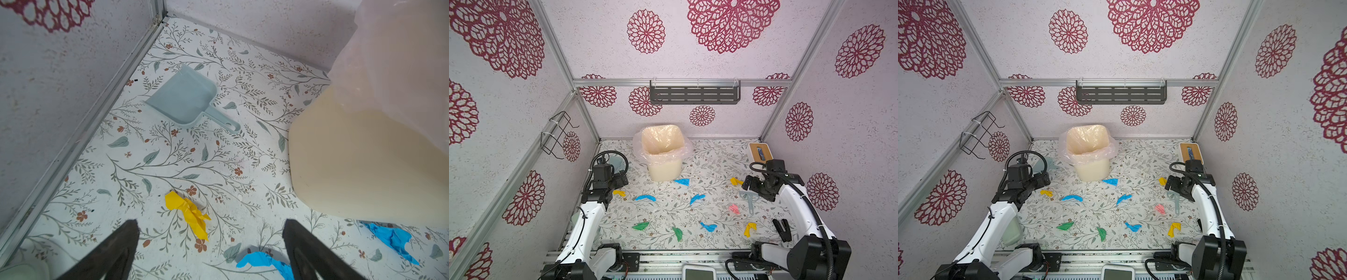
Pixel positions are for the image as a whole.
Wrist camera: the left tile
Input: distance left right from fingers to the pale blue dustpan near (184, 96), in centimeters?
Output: Left 5.1 centimeters
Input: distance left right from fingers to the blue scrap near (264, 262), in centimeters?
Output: Right 8.4 centimeters
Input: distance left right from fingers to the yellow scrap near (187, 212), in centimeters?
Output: Left 3.4 centimeters
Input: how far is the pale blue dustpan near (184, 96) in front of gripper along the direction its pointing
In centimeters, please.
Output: 27.4 centimeters
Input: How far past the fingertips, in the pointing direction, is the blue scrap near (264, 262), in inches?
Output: 2.9 inches
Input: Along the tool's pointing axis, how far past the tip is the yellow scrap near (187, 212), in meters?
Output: 0.109 meters
